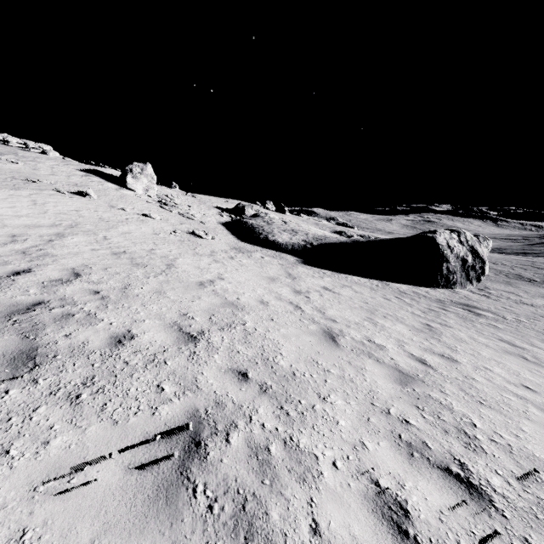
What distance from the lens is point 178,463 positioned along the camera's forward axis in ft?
8.12

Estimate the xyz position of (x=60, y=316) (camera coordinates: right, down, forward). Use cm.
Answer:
(-363, 77, 468)

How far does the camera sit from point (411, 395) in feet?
14.2

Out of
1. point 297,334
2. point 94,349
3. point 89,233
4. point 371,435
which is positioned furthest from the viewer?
point 89,233

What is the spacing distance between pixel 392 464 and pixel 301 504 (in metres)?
1.20

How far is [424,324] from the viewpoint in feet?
31.1

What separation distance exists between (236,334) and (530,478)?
4.40m

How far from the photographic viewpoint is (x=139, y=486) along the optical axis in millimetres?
2217

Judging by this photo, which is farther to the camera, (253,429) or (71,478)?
(253,429)

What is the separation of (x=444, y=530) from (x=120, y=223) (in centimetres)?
1727

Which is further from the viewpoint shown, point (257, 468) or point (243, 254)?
point (243, 254)

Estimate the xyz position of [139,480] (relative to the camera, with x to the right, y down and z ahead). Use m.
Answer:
(-1.10, 1.74, 2.26)

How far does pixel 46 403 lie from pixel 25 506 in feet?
3.71

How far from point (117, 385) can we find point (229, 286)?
5.54 m

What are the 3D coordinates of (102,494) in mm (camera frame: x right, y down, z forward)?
(-1315, 1724, 2109)

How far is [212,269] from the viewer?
35.5 ft

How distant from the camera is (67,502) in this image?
79.1 inches

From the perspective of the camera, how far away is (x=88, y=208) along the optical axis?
53.5 feet

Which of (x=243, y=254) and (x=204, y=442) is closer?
(x=204, y=442)

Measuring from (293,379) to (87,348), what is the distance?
3053 millimetres

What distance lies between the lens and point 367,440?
320 cm

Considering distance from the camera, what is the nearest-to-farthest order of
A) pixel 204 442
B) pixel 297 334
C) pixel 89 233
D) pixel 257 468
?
pixel 257 468
pixel 204 442
pixel 297 334
pixel 89 233

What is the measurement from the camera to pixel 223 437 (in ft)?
9.37
